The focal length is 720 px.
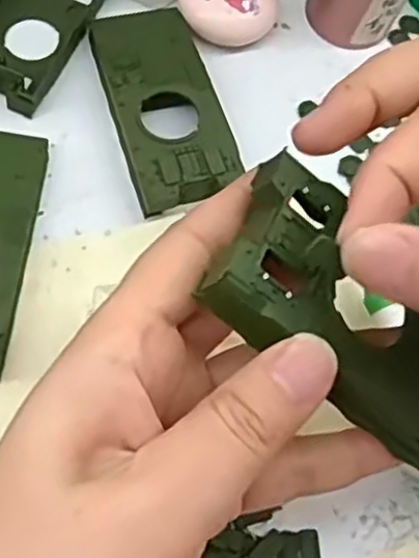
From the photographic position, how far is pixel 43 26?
0.33 metres

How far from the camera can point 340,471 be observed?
0.673 feet

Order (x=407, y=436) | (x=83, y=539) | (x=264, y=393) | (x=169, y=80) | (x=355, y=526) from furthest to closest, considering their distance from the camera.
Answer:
(x=169, y=80) → (x=355, y=526) → (x=407, y=436) → (x=264, y=393) → (x=83, y=539)

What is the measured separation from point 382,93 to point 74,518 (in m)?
0.13

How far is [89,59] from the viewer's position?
328 millimetres

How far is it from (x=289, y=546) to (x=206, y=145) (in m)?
0.16

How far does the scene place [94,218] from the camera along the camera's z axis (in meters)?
0.30

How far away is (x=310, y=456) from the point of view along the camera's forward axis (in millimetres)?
204

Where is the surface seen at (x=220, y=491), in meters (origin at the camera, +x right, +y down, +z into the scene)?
(0.002, 0.045, 0.161)

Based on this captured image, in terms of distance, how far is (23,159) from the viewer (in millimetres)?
296

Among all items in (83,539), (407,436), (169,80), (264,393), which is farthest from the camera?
(169,80)

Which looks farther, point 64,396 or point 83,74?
point 83,74

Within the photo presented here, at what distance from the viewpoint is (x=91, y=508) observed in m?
0.15

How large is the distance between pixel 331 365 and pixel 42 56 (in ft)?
0.74

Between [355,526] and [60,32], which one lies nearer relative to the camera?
[355,526]

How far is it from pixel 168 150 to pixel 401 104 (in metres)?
0.13

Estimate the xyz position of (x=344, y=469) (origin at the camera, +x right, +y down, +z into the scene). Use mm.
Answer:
(36, 51, 205)

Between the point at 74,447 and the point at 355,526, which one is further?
the point at 355,526

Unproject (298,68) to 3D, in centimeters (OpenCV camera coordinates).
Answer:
(4.6, -10.9, 36.7)

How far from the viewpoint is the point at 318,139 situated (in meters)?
0.19

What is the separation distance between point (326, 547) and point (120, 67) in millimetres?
213

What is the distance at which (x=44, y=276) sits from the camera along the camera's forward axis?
11.53 inches
